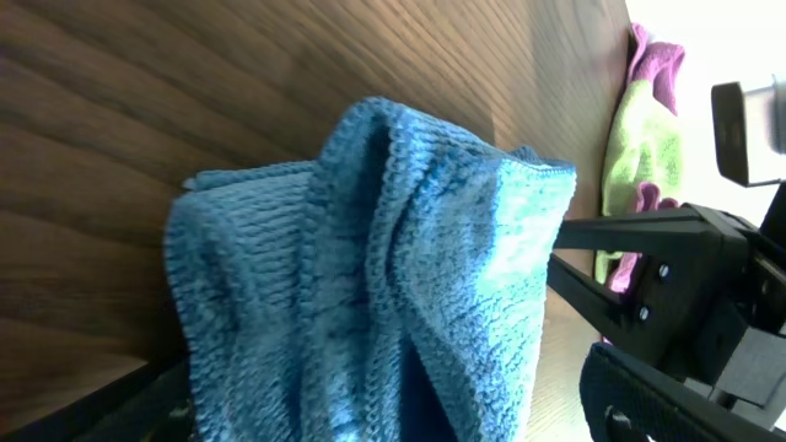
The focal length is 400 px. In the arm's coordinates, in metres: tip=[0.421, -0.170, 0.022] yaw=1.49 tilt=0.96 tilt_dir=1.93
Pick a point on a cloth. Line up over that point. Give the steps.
Cloth: pixel (356, 258)
Where the gripper would land: (392, 362)
Gap right in the picture ≈ -0.007 m
Gap up in the picture ≈ 0.027 m
Picture right, in the arm's axes = (cos(yaw), sin(yaw)) = (cos(1.49), sin(1.49)) = (0.081, 0.997)
Picture up, in the arm's axes = (-sin(yaw), cos(yaw)) = (-0.997, 0.081)
Move = gap right · picture right + gap up · picture up = -0.007 · (0.081, 0.997) + 0.027 · (-0.997, 0.081) = (-0.027, -0.005) m
New position = tip + move = (0.421, -0.170) + (-0.027, -0.005) = (0.394, -0.175) m
Length of the move = √((-0.027)² + (-0.005)²) = 0.027 m
Lined up already (within 0.02 m)? 0.027 ≥ 0.02, so no
